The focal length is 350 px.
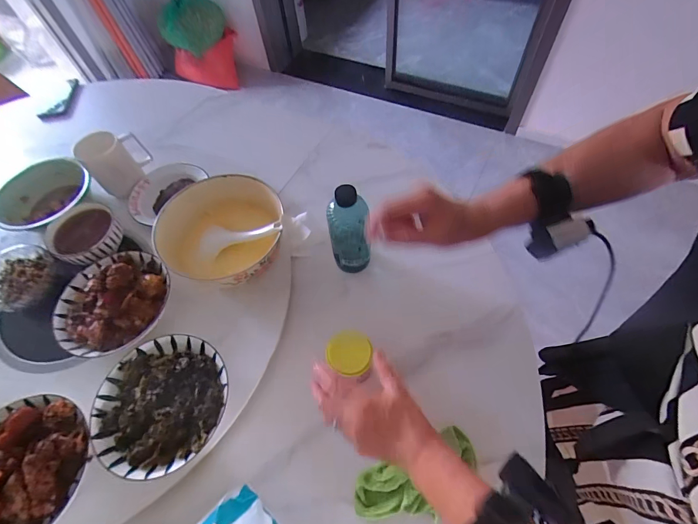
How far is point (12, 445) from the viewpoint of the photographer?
45.2 centimetres

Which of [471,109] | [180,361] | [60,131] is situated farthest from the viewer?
[471,109]

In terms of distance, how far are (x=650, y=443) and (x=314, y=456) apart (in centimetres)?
38.8

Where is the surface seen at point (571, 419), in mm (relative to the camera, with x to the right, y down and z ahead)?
(377, 266, 596)

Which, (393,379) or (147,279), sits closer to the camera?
(393,379)

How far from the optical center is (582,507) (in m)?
0.588

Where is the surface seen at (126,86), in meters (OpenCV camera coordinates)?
(-0.649, -0.510, 1.026)

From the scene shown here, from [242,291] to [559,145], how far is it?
194.4 cm

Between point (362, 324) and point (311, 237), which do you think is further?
point (311, 237)

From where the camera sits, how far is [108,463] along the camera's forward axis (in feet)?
1.456

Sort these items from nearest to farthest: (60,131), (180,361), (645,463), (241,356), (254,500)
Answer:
1. (645,463)
2. (254,500)
3. (180,361)
4. (241,356)
5. (60,131)

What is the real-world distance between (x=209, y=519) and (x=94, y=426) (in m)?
0.199

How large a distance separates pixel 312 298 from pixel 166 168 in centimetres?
41.7

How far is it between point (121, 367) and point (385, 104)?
2.064 metres

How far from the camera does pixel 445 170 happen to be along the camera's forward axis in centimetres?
174.5

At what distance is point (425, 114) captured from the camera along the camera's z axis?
2.058m

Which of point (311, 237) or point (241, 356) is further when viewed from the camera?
point (311, 237)

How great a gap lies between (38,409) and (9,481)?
8.4 cm

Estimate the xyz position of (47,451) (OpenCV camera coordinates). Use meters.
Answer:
(-0.373, 0.234, 0.435)

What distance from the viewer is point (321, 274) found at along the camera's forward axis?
0.639 metres

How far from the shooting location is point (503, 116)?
6.505ft

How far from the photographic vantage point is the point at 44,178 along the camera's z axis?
731mm

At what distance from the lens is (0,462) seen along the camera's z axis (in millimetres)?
443
